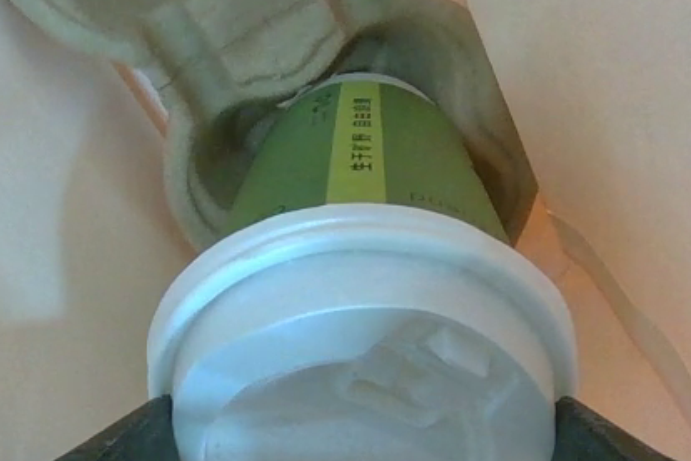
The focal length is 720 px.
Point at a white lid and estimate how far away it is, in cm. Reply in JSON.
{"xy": [363, 341], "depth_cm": 12.6}
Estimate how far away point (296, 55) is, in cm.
22.2
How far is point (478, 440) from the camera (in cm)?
14.1
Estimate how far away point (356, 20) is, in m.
0.218
